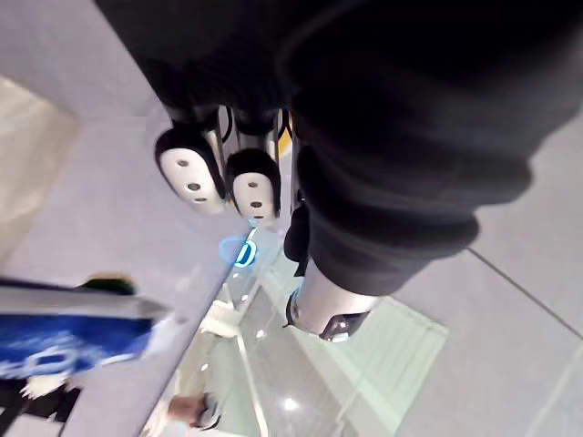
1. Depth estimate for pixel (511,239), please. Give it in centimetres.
Looks like 84.0 centimetres.
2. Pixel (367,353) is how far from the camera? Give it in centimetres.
That's 103.1 centimetres.
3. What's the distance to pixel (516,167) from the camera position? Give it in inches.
Maybe 2.4 inches.
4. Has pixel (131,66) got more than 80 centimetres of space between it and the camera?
no
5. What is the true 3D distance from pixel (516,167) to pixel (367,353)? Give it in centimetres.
Best guess: 109.9 centimetres.
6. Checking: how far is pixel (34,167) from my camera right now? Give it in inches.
Approximately 11.4 inches.
